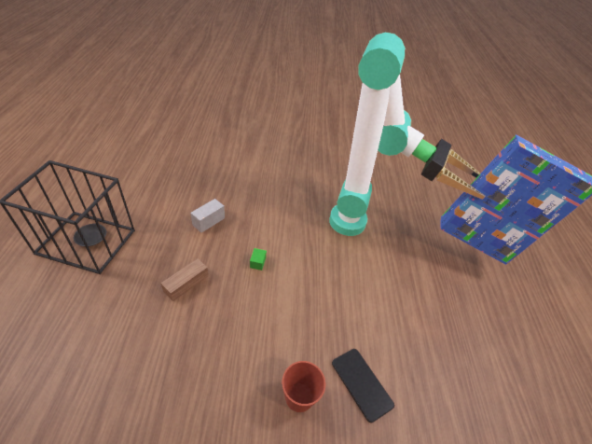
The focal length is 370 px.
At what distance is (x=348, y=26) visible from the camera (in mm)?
2273

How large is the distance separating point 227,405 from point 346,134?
1.055 meters

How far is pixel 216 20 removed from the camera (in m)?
2.137

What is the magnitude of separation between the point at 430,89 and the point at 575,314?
1212 millimetres

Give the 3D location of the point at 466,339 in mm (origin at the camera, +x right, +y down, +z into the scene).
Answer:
(410, 283, 894)

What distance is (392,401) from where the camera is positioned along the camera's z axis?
772 mm

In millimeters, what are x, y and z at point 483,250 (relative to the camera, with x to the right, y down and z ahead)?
(485, 74, 963)

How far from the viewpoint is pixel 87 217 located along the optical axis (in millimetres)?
1031

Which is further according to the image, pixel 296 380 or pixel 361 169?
pixel 361 169

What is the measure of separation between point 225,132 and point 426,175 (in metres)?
0.794

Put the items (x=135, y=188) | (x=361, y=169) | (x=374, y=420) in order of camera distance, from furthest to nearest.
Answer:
(x=135, y=188), (x=361, y=169), (x=374, y=420)

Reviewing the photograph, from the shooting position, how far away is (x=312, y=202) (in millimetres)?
1170

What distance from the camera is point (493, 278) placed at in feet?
3.387

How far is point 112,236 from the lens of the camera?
1.003 meters

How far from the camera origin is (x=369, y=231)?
1.108 m

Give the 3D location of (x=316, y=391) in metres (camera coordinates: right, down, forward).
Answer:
(0.041, 0.339, 0.746)

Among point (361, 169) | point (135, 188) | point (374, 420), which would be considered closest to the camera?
point (374, 420)

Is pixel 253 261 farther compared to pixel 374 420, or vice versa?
pixel 253 261

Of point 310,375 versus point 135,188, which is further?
point 135,188

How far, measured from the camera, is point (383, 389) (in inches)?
30.96

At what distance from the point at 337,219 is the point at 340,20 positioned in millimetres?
1773

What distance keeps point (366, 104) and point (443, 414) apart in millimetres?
675

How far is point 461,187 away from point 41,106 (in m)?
1.469
